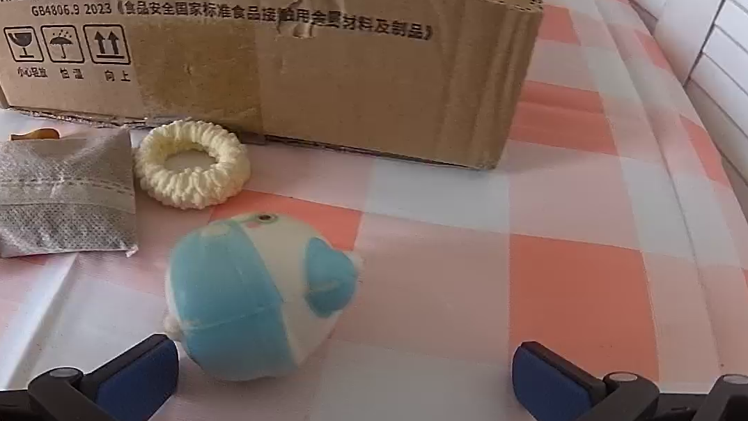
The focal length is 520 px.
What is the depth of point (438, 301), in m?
0.166
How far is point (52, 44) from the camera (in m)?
0.185
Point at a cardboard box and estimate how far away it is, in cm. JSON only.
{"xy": [296, 74], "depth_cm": 18.3}
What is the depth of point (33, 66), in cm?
19.5
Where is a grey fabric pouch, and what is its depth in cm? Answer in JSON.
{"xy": [49, 199], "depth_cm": 15.7}
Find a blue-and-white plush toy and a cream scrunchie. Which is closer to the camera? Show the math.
Blue-and-white plush toy: pixel (254, 297), depth ≈ 11.9 cm
Cream scrunchie: pixel (193, 162), depth ≈ 19.3 cm
Comparison: 11.9 < 19.3
Closer to the camera: blue-and-white plush toy
